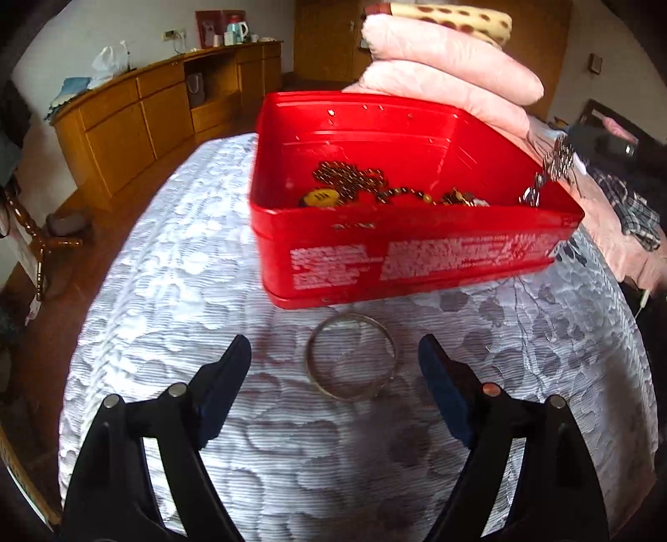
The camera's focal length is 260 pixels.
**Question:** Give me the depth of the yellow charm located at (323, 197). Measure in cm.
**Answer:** The camera is 19.7 cm from the yellow charm located at (323, 197).

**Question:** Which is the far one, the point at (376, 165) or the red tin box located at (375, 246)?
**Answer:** Looks like the point at (376, 165).

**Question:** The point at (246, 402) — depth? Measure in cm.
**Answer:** 10.9 cm from the camera.

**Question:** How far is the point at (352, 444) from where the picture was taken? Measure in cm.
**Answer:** Maybe 10.1 cm.

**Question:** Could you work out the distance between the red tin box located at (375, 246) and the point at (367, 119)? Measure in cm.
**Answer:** Roughly 23.5 cm.

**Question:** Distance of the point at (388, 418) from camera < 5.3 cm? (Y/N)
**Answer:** N

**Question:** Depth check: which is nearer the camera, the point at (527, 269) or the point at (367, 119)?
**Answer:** The point at (527, 269).

